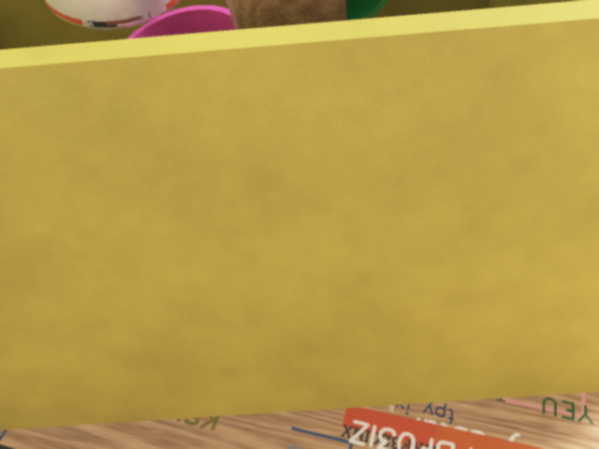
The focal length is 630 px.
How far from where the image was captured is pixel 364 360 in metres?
0.301

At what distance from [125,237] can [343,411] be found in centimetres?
16.5

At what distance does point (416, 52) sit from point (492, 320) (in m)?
0.146

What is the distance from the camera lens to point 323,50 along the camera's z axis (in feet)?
0.585

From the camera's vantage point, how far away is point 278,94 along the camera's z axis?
0.619 ft

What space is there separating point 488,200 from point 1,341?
0.217m

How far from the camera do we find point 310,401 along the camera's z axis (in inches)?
12.98

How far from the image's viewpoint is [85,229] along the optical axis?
0.751 ft

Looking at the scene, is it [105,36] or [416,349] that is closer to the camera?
[416,349]

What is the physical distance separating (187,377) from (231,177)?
0.136m

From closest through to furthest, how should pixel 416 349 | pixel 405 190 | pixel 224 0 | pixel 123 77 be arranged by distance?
pixel 123 77 < pixel 405 190 < pixel 416 349 < pixel 224 0

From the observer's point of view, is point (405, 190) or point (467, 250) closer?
point (405, 190)

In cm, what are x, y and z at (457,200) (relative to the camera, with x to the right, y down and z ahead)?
(5.6, -0.9, 22.4)

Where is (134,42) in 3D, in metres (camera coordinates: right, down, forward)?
(-0.048, -0.053, 0.183)

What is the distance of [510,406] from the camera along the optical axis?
330 mm

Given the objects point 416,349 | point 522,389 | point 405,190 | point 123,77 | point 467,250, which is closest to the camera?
point 123,77

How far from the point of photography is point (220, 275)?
0.822 ft

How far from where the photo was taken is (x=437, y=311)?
10.76 inches

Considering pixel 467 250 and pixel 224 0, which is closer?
pixel 467 250

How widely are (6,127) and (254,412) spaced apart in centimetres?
20.4

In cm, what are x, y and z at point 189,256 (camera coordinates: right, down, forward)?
(-4.2, 1.2, 24.2)

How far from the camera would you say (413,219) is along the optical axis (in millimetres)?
230

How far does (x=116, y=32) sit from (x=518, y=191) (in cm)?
37.2
